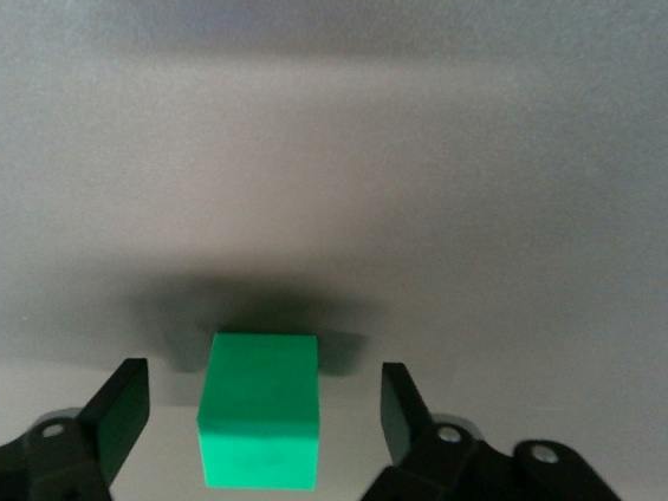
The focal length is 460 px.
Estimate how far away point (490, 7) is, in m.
0.099
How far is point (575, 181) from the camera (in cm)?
11.9
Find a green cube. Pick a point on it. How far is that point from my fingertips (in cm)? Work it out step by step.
Where the fingertips would meet: pixel (264, 395), depth ≈ 16.4 cm
Green cube: pixel (261, 425), depth ≈ 12.3 cm
Forward = object depth − fingertip depth = 12.3 − 16.4 = -4.1 cm
Right of the fingertips ≈ 0.2 cm
Down from the fingertips ≈ -0.7 cm
Distance = √(forward² + right² + down²) = √((-4.1)² + 0.2² + (-0.7)²) = 4.2 cm
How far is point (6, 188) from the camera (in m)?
0.127
